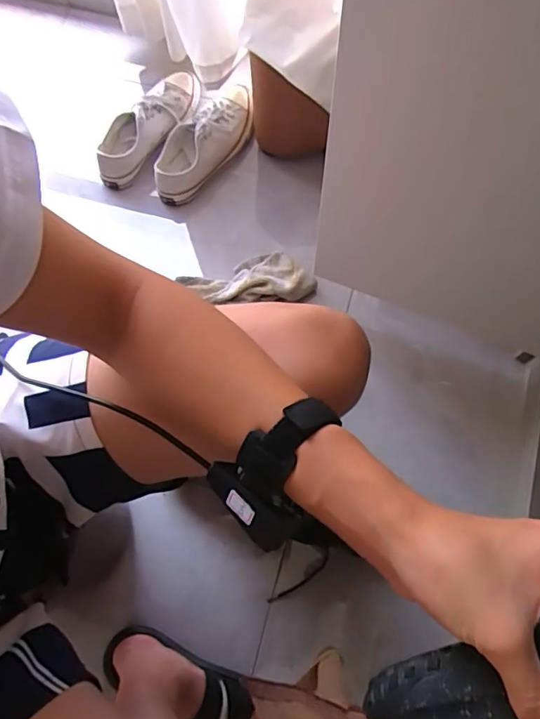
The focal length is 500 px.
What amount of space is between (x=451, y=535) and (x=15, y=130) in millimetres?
320

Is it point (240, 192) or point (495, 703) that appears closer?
point (495, 703)

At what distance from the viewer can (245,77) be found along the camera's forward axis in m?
1.129

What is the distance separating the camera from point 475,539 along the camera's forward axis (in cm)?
25.5

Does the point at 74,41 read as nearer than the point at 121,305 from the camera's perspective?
No

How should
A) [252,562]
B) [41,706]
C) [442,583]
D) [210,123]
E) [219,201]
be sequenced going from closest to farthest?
[442,583] < [41,706] < [252,562] < [210,123] < [219,201]

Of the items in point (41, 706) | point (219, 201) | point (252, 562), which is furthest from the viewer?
point (219, 201)

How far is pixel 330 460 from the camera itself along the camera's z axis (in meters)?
0.288

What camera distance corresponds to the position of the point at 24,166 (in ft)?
0.944

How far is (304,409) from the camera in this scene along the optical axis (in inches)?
12.07

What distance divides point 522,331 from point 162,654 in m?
0.743

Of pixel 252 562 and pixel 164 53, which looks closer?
pixel 252 562

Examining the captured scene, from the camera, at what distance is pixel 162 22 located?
1.064m

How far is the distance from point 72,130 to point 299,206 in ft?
2.253

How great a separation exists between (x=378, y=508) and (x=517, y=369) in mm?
770

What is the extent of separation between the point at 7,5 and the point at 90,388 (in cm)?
125.1

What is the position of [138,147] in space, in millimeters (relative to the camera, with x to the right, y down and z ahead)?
(-260, -417, 1041)

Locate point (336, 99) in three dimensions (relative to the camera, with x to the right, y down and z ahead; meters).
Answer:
(0.090, -0.341, 0.692)

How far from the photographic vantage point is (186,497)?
2.852 ft

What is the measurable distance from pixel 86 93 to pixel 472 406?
117.2 centimetres

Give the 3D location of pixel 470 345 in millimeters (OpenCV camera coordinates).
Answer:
(376, -23, 932)

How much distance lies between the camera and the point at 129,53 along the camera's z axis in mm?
1187

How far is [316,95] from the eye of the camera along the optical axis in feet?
2.927
